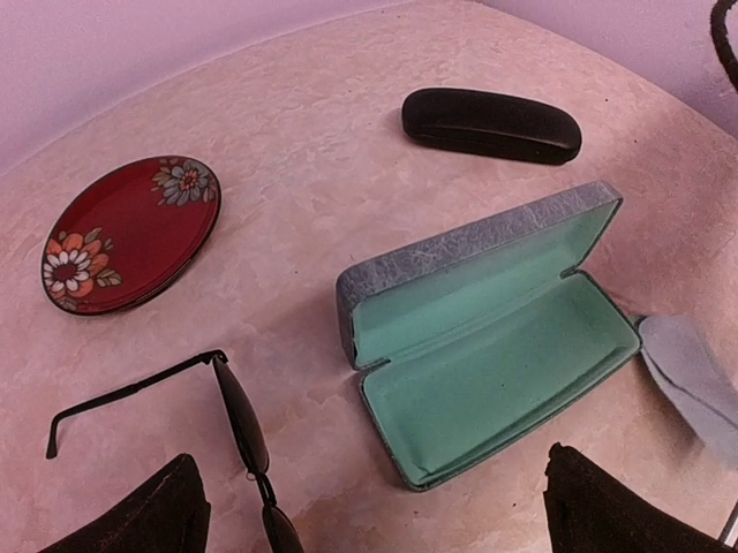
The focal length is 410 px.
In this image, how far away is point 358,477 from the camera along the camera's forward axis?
0.185 m

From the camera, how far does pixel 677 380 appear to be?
0.199m

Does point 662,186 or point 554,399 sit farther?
point 662,186

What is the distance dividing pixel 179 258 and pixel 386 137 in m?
0.203

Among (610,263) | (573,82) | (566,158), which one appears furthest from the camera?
(573,82)

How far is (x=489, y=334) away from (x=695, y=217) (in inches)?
10.10

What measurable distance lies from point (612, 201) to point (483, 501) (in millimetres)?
166

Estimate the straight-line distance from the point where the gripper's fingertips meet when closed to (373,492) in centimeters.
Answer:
10.2

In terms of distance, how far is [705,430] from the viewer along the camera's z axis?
0.571 feet

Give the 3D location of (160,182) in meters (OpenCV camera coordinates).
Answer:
(-0.176, -0.080, 0.307)

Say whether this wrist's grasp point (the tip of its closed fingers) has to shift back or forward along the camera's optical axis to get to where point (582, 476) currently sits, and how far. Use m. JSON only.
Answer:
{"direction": "back", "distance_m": 0.018}

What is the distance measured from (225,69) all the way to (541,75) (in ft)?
1.304

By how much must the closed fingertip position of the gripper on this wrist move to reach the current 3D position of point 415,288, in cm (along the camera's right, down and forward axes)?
(1.7, -4.6, 6.8)

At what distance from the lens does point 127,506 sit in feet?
0.211

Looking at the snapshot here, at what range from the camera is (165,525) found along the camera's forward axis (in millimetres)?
74

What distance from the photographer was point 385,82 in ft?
1.344

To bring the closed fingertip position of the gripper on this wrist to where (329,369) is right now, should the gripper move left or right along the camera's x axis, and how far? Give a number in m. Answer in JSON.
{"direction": "left", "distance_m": 0.024}

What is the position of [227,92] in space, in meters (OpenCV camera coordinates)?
(-0.161, -0.209, 0.411)

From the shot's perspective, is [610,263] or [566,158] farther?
[566,158]

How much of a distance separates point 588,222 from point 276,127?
0.285m

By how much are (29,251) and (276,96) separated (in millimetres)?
295

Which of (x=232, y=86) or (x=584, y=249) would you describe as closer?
(x=584, y=249)

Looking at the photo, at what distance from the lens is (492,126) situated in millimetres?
308

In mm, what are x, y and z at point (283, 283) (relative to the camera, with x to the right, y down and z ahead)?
(-55, 4, 254)

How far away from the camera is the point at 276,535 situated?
0.407 feet

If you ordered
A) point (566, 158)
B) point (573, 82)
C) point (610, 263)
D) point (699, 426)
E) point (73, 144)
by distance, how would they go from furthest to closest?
point (573, 82) > point (73, 144) > point (566, 158) > point (610, 263) > point (699, 426)

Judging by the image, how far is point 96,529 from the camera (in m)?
0.055
